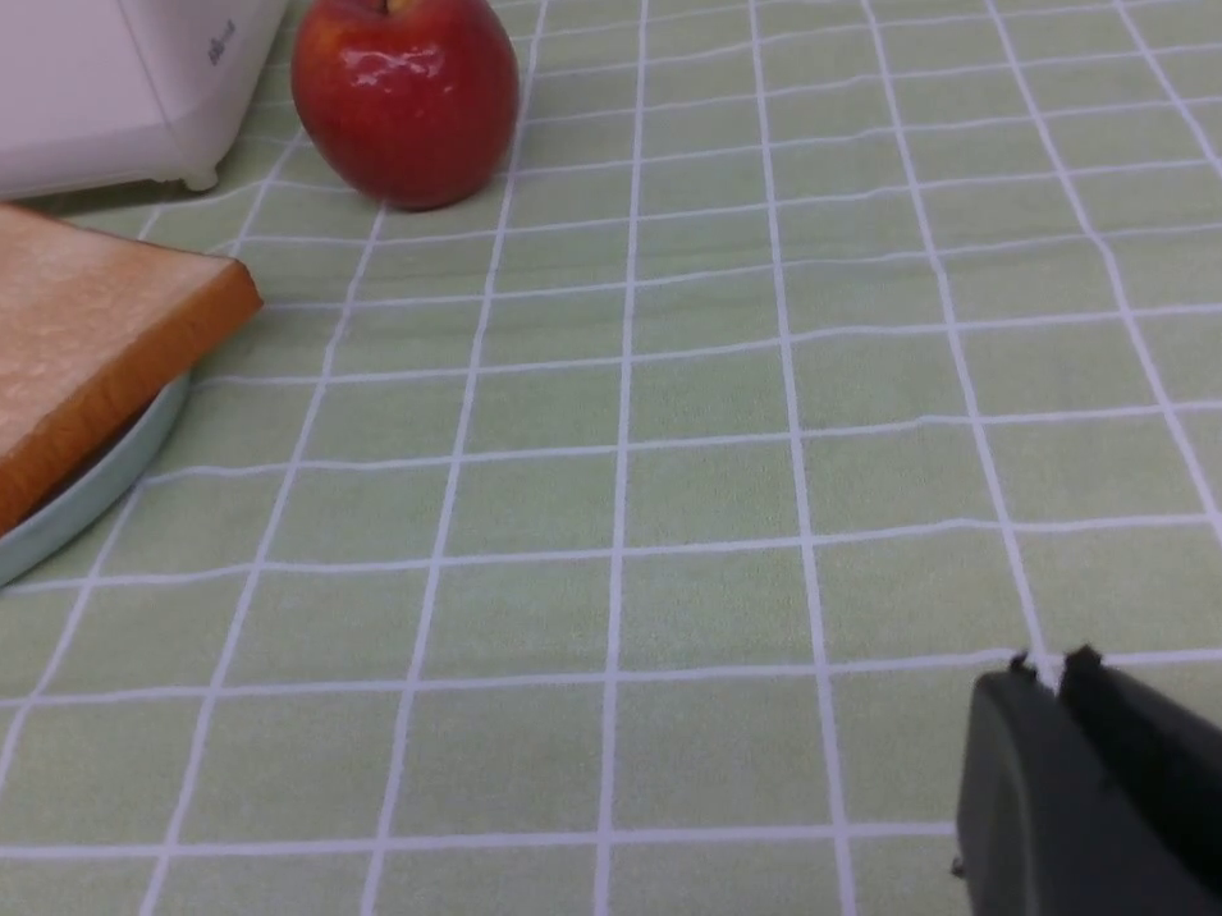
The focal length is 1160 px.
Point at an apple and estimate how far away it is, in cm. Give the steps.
Position in the image: (406, 92)
Edges: (294, 102), (520, 102)
Size in the image = 520 − 294 = 226 px
Real size ≈ 7.8 cm
Distance from the camera = focal length × real size ÷ size in the image = 1160 × 7.8 ÷ 226 = 40.0 cm
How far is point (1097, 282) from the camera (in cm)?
34.2
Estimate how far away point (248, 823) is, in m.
0.258
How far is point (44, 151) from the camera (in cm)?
42.9
